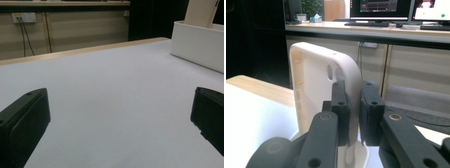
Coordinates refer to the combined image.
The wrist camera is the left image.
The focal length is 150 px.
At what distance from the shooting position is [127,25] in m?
1.873

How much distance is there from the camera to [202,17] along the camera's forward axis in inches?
17.19

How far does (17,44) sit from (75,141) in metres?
1.381

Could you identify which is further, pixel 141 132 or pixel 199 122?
pixel 141 132

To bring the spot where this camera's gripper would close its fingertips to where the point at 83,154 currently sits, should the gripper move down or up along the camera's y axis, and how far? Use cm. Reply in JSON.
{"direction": "down", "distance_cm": 7.5}

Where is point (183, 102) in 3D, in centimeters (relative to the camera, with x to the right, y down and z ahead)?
(12.8, 3.3, 27.7)

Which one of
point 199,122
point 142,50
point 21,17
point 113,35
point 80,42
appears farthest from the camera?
point 113,35

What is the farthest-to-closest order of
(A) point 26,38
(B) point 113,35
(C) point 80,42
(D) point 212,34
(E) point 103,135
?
(B) point 113,35 → (C) point 80,42 → (A) point 26,38 → (D) point 212,34 → (E) point 103,135

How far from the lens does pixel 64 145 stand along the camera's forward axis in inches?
7.26

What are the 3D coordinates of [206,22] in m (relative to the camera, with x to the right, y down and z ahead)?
(0.268, -0.176, 0.441)

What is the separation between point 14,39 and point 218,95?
4.917ft

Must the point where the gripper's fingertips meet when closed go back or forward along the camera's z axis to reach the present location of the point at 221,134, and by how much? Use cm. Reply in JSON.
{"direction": "back", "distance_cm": 3.7}

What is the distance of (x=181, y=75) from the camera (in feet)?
1.201

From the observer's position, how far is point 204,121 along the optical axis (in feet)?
0.288

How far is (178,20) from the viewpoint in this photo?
1.208 metres

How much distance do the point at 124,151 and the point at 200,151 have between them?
3.77 inches

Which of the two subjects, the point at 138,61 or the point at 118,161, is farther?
the point at 138,61

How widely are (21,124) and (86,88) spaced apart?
0.231m

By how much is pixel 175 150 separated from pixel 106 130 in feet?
0.295

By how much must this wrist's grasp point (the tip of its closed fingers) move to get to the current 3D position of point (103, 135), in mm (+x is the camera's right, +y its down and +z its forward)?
(-16, 61, 88)

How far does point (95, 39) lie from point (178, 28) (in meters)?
1.380

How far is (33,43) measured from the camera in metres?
1.349

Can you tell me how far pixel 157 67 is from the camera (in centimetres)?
39.6

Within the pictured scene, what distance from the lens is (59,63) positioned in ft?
1.245

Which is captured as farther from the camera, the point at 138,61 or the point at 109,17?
the point at 109,17

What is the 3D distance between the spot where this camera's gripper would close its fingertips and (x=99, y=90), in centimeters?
17.8

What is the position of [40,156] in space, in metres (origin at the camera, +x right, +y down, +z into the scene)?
(-0.083, 0.083, 0.170)
